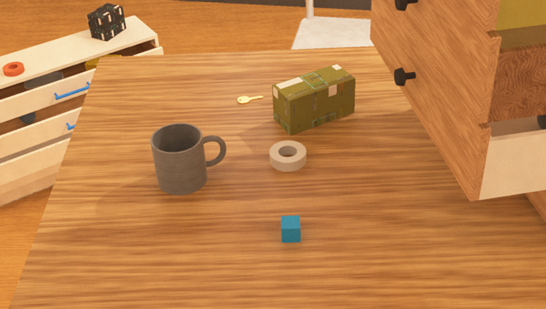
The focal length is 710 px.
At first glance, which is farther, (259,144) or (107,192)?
(259,144)

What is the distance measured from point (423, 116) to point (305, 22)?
5.349 feet

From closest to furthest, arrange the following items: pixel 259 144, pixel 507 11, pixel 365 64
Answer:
1. pixel 507 11
2. pixel 259 144
3. pixel 365 64

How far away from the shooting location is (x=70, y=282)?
1.006m

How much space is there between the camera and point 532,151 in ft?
2.899

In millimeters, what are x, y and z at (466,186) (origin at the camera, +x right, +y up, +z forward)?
(248, -41, 918)

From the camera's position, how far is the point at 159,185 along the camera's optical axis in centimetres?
116.1

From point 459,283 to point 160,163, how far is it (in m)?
0.482

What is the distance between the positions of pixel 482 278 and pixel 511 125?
22.9 cm

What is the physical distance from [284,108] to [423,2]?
361 millimetres

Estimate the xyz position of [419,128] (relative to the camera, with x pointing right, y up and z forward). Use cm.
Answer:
(25.9, 4.6, 126.6)

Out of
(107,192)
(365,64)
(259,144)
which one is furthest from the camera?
(365,64)

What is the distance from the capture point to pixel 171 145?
3.872 feet

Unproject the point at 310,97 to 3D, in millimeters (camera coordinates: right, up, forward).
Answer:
(64, 99, 1237)

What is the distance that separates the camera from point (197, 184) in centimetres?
114.9

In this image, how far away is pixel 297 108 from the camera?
48.68 inches

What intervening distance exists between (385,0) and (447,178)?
0.303 m

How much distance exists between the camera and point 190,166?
44.06 inches

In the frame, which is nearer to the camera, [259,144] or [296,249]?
[296,249]

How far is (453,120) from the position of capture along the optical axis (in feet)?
3.050

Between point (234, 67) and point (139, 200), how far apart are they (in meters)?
0.429

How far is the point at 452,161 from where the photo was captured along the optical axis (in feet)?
3.132
